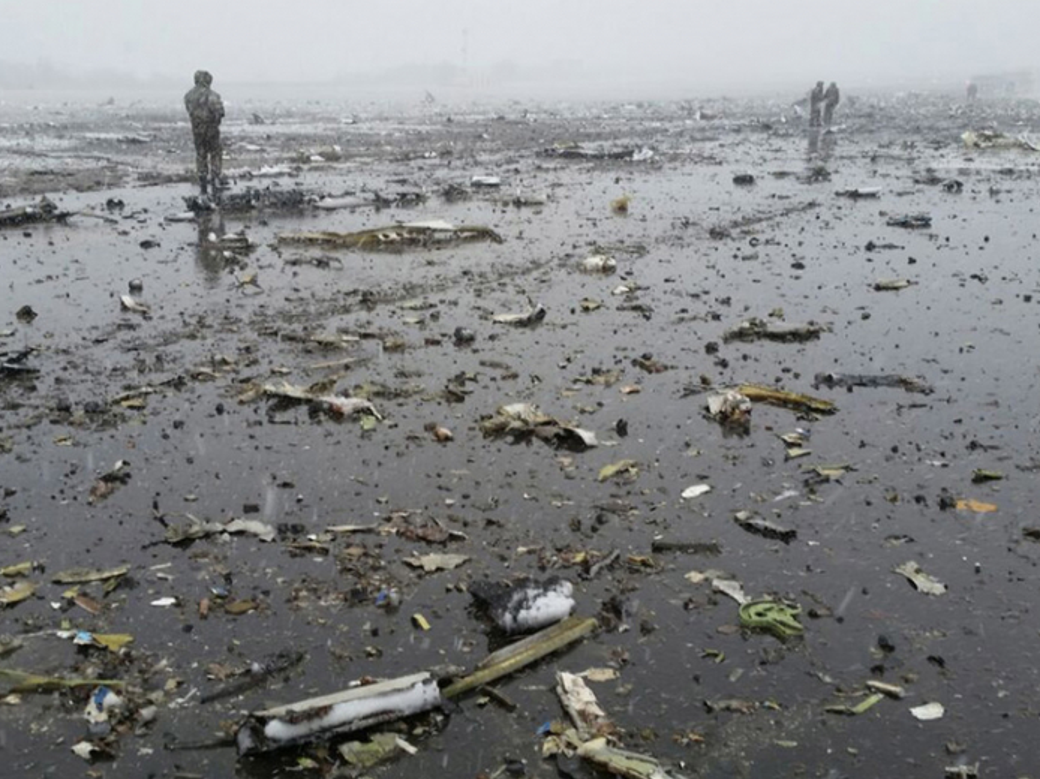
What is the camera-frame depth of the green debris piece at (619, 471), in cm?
618.4
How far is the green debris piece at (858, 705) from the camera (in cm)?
390.4
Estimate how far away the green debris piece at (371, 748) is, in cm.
365.1
